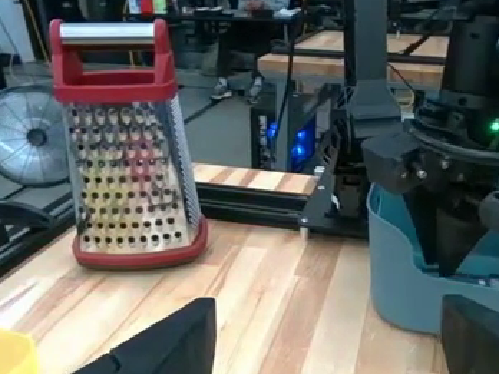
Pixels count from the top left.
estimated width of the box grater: 11.8 cm
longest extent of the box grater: 25.3 cm
